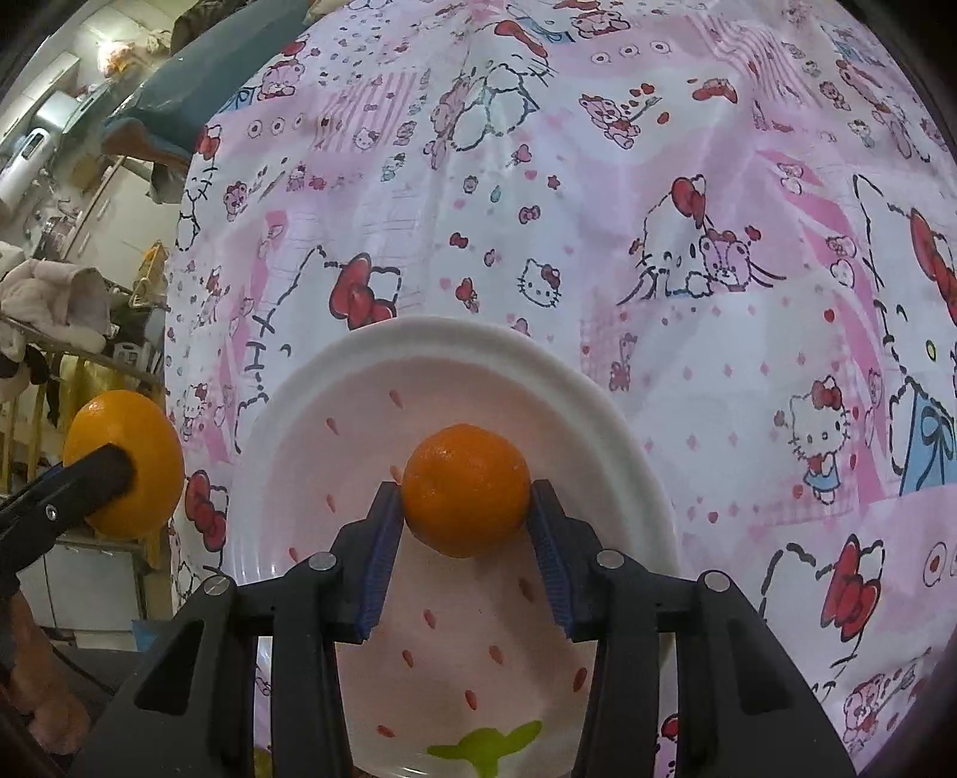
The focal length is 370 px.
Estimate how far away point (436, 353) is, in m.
0.138
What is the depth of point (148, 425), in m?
0.104
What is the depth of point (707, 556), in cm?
9.3
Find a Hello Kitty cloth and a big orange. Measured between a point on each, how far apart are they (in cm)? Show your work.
Hello Kitty cloth: at (709, 203), depth ~ 11.2 cm
Big orange: at (466, 485), depth ~ 10.2 cm
Offset across the image ~ 14.5 cm
Depth offset = 11.2 - 10.2 = 1.0 cm
Distance = sqrt(offset across the image**2 + depth offset**2) = sqrt(14.5**2 + 1.0**2) = 14.5 cm
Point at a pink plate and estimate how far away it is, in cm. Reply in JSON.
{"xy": [466, 649], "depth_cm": 12.2}
